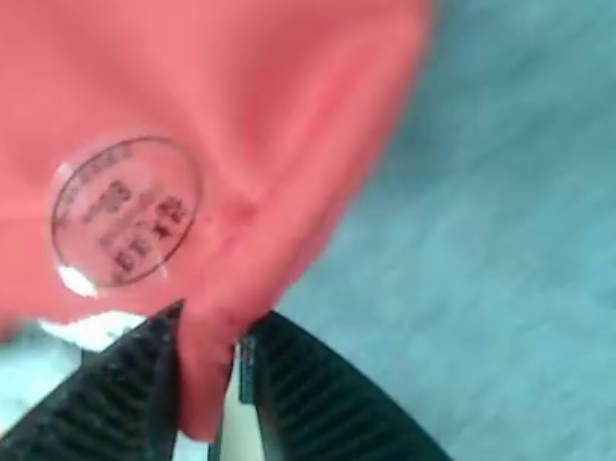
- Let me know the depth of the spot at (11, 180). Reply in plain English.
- The spot at (11, 180) has a depth from the camera of 18 cm.
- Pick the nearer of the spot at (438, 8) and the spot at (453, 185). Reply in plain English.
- From the camera's viewpoint, the closer of the spot at (438, 8) and the spot at (453, 185) is the spot at (438, 8).
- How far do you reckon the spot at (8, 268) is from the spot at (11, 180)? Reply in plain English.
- The actual distance between the spot at (8, 268) and the spot at (11, 180) is close to 3 cm.
